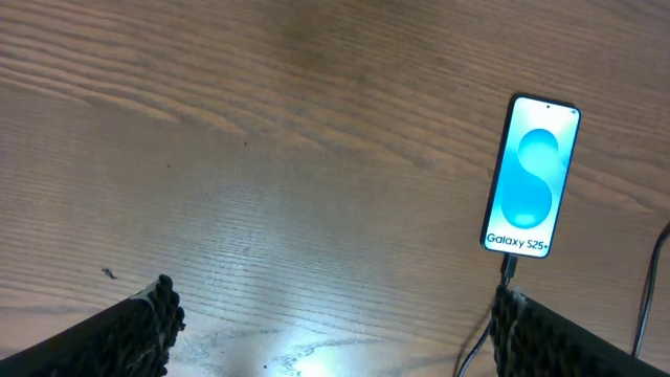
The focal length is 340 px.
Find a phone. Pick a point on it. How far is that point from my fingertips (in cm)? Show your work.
Where the fingertips would meet: at (334, 309), depth ~ 9.5 cm
Phone: at (538, 140), depth ~ 33.7 cm
Forward = object depth - fingertip depth = 33.7 - 9.5 = 24.2 cm
Right of the fingertips ~ 20.1 cm
Down from the fingertips ~ -8.2 cm
Distance = sqrt(forward**2 + right**2 + down**2) = sqrt(24.2**2 + 20.1**2 + (-8.2)**2) = 32.5 cm
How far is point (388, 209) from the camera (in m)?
0.334
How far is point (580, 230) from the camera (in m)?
0.362
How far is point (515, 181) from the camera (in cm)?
33.9
